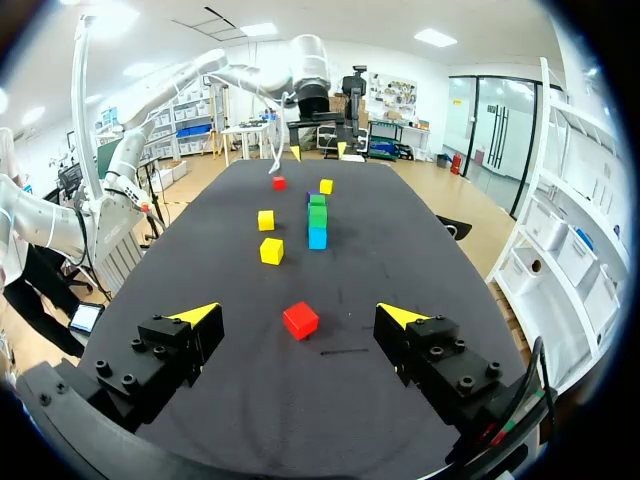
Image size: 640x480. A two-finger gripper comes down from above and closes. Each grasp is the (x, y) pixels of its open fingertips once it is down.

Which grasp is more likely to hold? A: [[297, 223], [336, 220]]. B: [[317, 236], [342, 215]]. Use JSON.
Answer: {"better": "A", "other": "slips"}

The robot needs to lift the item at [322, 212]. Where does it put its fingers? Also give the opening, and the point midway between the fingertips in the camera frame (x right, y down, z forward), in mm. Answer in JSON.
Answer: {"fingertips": [[304, 220], [329, 220]], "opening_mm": 49, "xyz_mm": [22, -23, 405]}

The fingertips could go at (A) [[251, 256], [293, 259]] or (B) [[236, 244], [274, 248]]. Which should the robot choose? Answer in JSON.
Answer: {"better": "A", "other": "finger_hits_object"}

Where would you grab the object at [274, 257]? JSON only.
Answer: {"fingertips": [[258, 253], [287, 257]]}

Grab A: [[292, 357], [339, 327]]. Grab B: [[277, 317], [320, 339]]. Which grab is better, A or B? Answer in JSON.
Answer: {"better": "B", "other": "misses"}

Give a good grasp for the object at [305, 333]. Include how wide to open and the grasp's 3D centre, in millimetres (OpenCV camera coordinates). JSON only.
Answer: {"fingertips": [[270, 335], [327, 312]], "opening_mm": 79, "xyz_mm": [-8, 114, 246]}

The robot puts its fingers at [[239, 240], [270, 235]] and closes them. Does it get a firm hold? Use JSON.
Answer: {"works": false, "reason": "misses"}

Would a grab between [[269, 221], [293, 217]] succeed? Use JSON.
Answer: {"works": false, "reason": "finger_hits_object"}

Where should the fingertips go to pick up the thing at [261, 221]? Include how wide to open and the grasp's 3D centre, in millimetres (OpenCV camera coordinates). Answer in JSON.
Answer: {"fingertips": [[252, 224], [280, 222]], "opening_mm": 60, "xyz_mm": [-82, -19, 434]}

